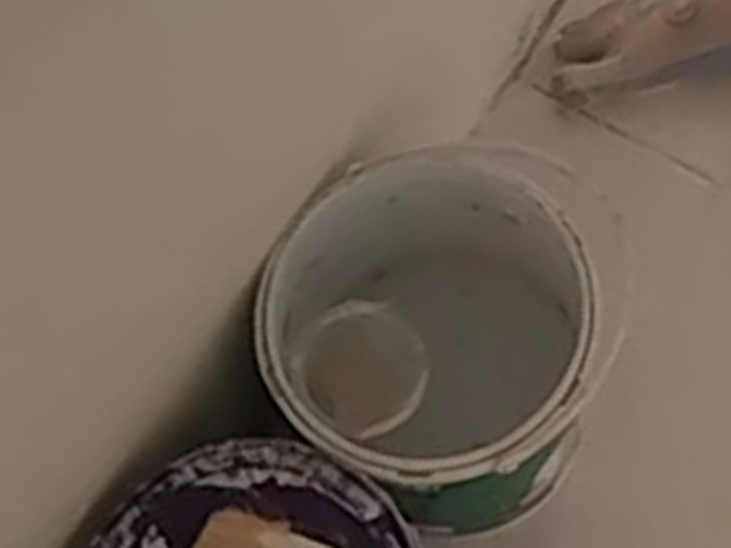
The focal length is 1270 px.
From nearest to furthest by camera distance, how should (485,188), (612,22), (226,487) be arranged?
(226,487) < (485,188) < (612,22)

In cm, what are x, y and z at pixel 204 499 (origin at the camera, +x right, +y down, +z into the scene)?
(-8.0, 11.2, 66.4)

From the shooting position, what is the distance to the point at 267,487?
26.09 inches

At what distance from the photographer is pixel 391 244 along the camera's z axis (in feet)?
2.647

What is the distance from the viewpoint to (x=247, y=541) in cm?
63.1

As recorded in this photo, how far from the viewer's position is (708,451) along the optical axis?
0.837 m

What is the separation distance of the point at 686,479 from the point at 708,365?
79 millimetres

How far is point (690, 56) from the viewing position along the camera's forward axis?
0.877 m

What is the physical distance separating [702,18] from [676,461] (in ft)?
0.997

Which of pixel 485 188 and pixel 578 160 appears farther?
pixel 578 160

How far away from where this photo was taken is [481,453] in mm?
653

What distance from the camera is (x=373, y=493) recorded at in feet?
2.138

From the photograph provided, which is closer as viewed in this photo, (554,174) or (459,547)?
(554,174)

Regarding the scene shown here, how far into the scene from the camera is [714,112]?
2.947 feet

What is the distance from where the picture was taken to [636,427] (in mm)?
843

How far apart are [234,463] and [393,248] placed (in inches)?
7.91

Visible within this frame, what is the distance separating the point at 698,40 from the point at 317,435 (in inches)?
16.03

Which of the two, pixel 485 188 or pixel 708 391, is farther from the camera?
pixel 708 391

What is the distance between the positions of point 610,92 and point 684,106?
5.6 cm

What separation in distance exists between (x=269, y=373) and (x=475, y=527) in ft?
0.672

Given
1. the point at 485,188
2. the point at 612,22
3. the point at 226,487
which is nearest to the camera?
the point at 226,487

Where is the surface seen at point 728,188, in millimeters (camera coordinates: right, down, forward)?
(258, -60, 886)

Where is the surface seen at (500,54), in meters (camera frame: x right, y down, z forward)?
(0.099, -0.160, 0.919)
